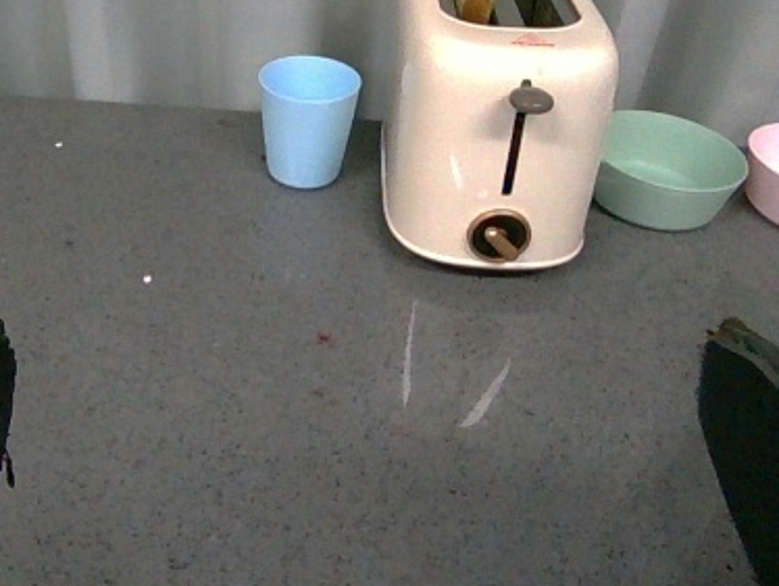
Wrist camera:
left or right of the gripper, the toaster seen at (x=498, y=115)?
right
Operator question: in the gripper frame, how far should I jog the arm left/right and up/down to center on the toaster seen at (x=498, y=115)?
12.3 cm to the right, 14.7 cm down
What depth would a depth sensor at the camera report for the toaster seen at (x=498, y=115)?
about 49.4 cm
